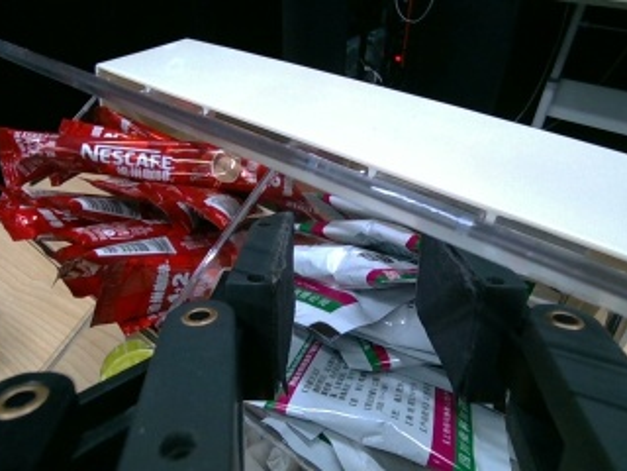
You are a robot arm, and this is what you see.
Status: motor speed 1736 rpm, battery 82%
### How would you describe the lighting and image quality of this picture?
Dark background, slightly grainy and soft

### Find the distance between the white-and-green sachets at (369, 393) and the camera. In millimeters, please. Tell me briefly.
Maybe 139 mm.

### Measure the white-and-green sachets at (369, 393) to the surface at (339, 373), straight line. In millimeters, please. Tell me briefly.
14 mm

### How far from the camera would you say the surface at (479, 124) is, in millimeters? Tell me briefly.
Depth: 170 mm.

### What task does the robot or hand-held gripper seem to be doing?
It seems to be reaching in to pick up a sachet from a clear container.

### Okay, the surface at (181, 358) versus the surface at (132, 152): which one's closer to the camera? Tell me briefly.
Should be the surface at (181, 358).

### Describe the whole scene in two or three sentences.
A black two-fingered gripper is positioned over a clear divided container filled with sachets. Red Nescafe sticks are piled on the left, and white packets with green and magenta stripes are on the right. A white panel runs behind them, with a dark background beyond and a light wood surface at the left.

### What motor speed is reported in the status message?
1736 rpm

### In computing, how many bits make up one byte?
Eight bits

